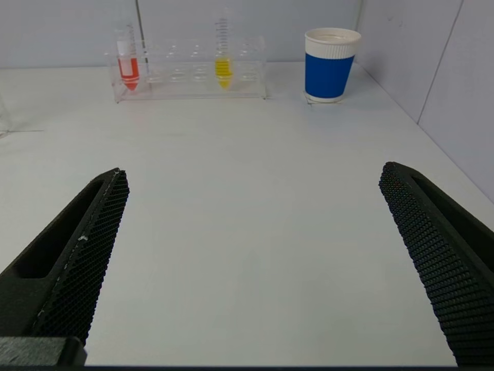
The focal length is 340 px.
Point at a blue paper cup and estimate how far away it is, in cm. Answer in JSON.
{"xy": [332, 43], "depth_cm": 44.3}
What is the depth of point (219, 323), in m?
0.23
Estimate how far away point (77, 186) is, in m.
0.35
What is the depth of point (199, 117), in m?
0.47
